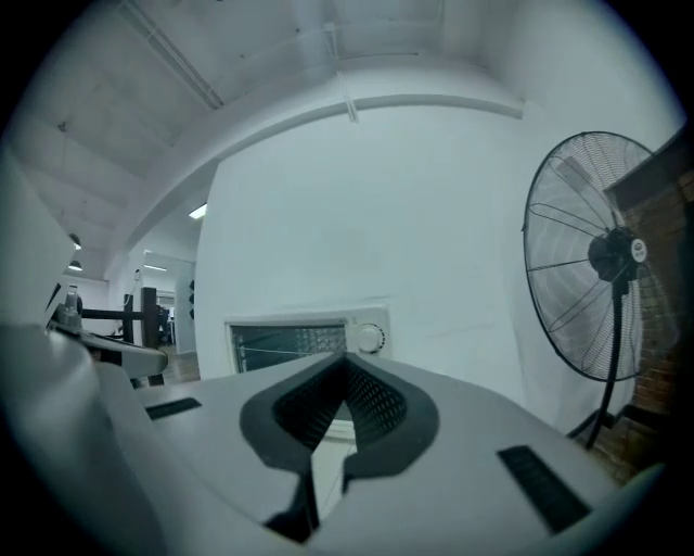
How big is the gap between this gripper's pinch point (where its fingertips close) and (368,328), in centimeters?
17.2

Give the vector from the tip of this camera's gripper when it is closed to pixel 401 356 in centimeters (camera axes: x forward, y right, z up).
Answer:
(39.9, 18.7, -21.8)

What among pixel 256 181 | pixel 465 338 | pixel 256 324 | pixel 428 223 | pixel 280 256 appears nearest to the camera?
pixel 256 324

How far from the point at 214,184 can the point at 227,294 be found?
32.05 inches

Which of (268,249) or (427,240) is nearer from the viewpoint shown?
(427,240)

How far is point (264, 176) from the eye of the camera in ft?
2.44

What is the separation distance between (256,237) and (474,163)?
1.06 metres

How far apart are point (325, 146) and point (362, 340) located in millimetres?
894

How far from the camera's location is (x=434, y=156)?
23.21 inches

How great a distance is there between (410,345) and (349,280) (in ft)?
1.00

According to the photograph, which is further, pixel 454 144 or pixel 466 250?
pixel 454 144

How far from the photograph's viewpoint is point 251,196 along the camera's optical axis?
2.423 feet

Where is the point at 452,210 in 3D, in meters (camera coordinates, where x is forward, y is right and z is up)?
(0.544, 0.401, 0.254)

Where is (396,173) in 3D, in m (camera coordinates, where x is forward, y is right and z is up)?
(0.609, 0.201, 0.432)

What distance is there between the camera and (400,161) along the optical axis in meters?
0.61

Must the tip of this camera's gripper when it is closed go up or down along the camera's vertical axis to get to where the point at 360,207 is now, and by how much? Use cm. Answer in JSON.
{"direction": "up", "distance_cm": 31.9}

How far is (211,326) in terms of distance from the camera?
2.198 feet

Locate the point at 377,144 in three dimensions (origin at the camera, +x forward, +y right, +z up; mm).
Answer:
(648, 140, 620)

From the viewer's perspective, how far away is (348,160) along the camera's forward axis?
66.0cm

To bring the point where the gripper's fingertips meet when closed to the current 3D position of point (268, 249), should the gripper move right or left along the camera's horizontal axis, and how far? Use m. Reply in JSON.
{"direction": "left", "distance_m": 0.338}

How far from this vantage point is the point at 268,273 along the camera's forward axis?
0.65m

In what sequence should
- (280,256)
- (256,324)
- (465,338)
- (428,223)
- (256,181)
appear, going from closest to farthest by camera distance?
(256,324) → (465,338) → (428,223) → (280,256) → (256,181)

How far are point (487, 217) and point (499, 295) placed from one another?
305 mm

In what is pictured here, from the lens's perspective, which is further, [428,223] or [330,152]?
[330,152]

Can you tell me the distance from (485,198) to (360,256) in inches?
22.93

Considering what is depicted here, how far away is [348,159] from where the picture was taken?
661 mm

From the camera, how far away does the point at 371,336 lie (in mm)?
262
